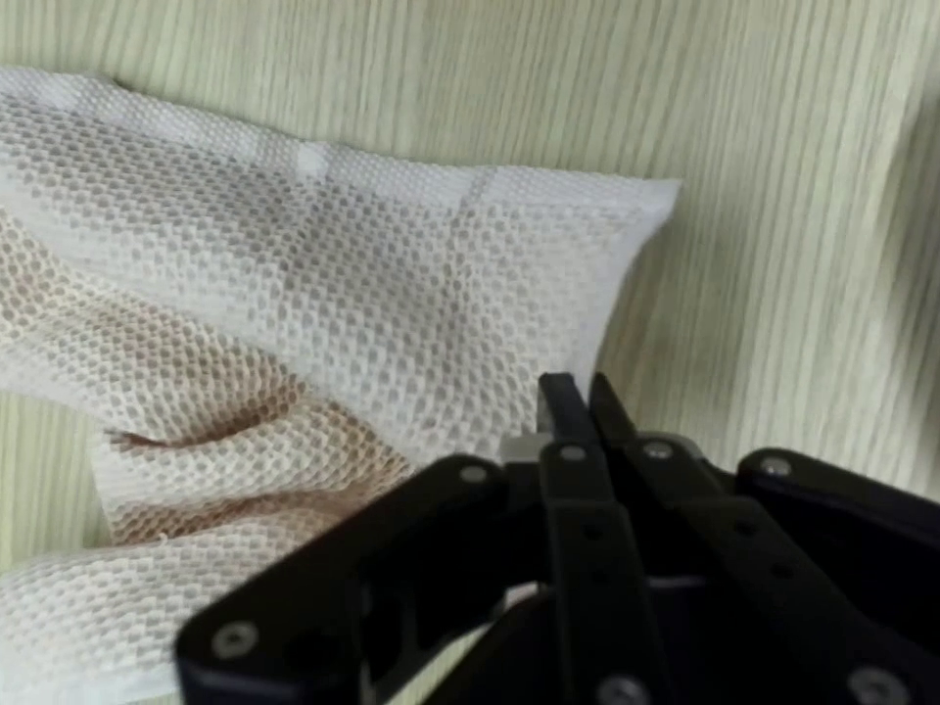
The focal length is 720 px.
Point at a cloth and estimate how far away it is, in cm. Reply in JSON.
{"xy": [302, 305], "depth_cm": 21.6}
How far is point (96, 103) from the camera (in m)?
0.26
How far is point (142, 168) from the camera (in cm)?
24.5
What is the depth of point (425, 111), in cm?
24.6
